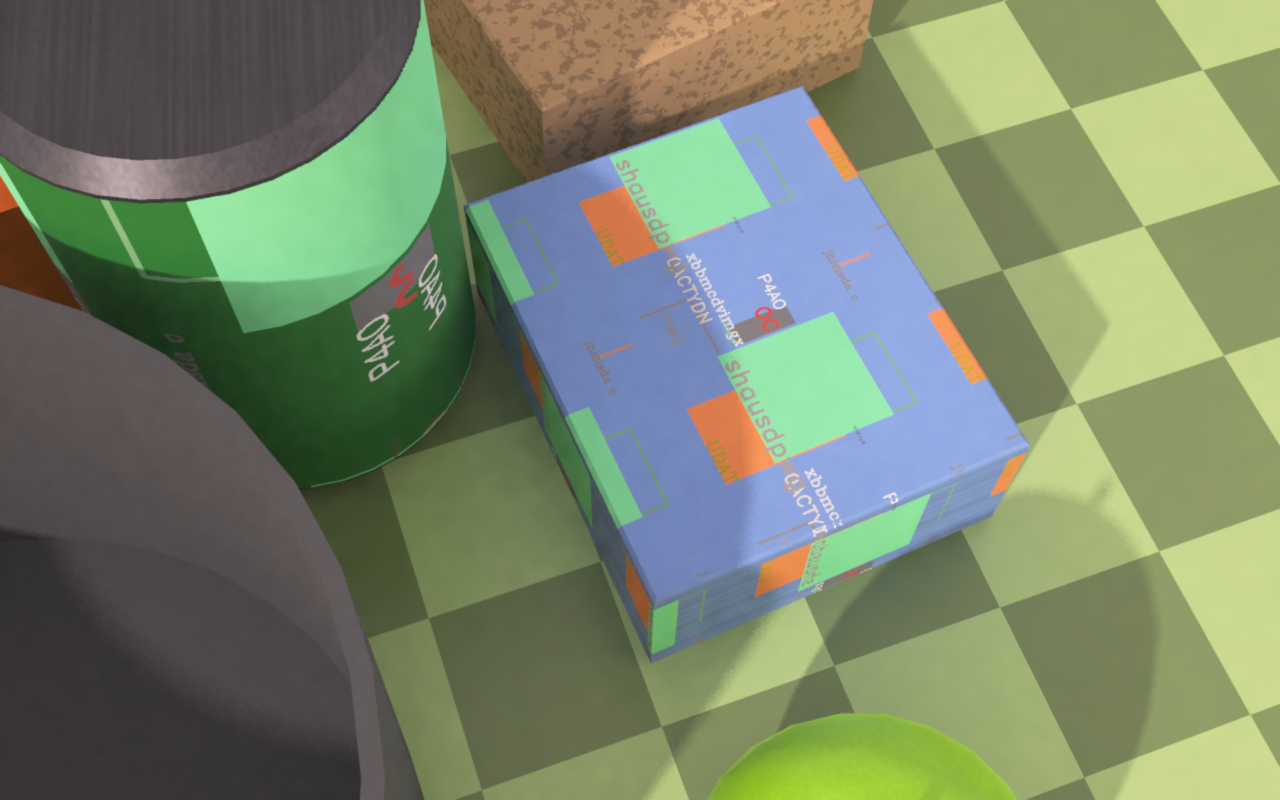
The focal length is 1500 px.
### Distance of the box at pixel <737, 368> from the lens in cm?
28.8

### Tell me the distance from the viewpoint to the spot at pixel <793, 543>. Use cm.
27.2

### Figure out whether the spot at pixel <289, 743> or the spot at pixel <1074, 166> is nearer the camera.
spot at pixel <289, 743>

### How far off is the spot at pixel <375, 199> from whoever took this picture in cm?
24.3

### At what distance from the camera does the spot at pixel <20, 551> appear in cm?
30.2

